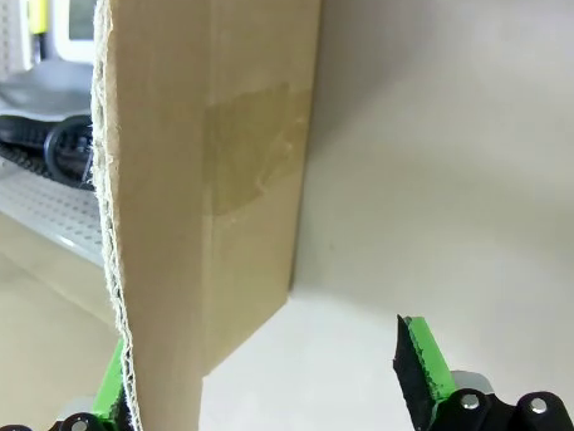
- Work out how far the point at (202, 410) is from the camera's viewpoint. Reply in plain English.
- Seen from the camera, the point at (202, 410) lies at a depth of 17.3 in.
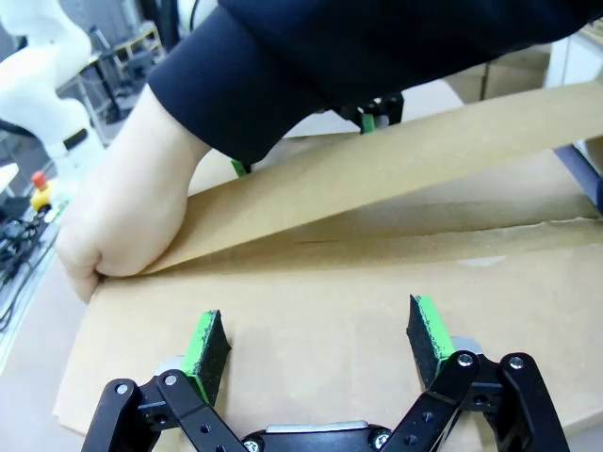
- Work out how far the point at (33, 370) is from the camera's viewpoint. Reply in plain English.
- Seen from the camera, the point at (33, 370) lies at a depth of 10.3 in.
